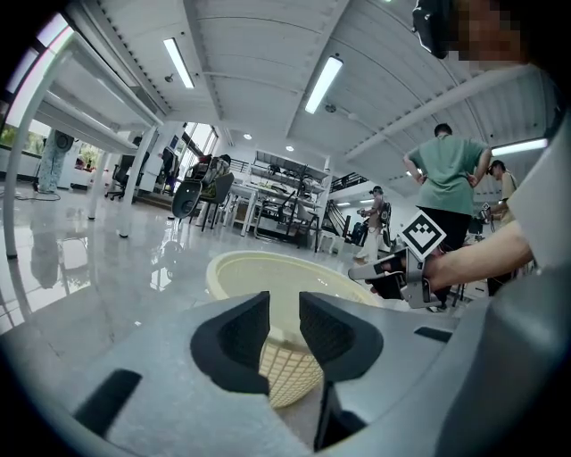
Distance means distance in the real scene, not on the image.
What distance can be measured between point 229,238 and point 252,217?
1285 millimetres

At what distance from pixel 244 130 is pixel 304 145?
1.800 meters

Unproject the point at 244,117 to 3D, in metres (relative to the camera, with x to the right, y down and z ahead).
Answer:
(-1.117, -2.999, 3.052)

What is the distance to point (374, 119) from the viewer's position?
204.3 cm

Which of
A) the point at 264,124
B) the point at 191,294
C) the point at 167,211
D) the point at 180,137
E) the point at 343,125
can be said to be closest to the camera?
the point at 191,294

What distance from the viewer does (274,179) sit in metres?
3.364

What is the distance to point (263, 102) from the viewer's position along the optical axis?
2415 millimetres

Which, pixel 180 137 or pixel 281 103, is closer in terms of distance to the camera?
pixel 281 103

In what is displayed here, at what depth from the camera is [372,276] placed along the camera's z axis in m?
0.226

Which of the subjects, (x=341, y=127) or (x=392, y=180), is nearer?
(x=341, y=127)

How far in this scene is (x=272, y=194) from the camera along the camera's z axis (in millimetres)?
3110

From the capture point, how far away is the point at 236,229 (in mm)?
2619

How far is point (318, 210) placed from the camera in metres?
3.620

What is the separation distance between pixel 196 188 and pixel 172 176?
3.971 meters

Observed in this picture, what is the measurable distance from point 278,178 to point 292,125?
1520mm

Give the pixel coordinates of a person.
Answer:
(443, 187)

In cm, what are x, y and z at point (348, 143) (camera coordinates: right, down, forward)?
(173.4, -224.5, 312.9)

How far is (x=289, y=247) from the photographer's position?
222.3 cm
